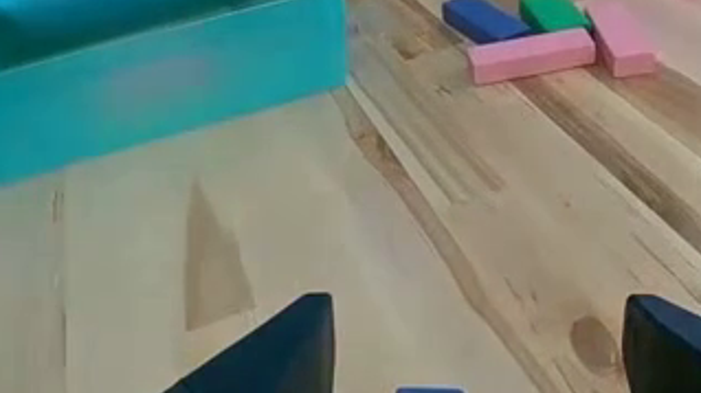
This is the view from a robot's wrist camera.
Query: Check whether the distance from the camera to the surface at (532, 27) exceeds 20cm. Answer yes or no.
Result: yes
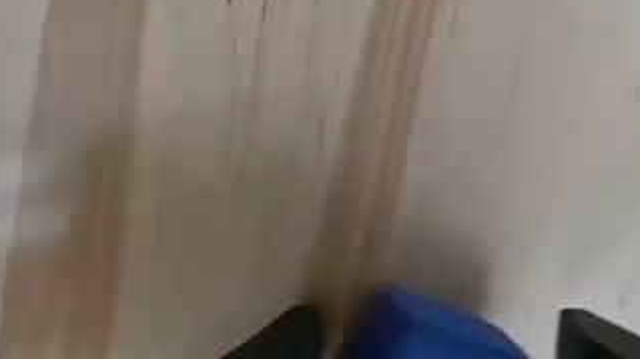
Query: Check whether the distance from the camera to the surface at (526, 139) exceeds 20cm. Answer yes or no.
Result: no
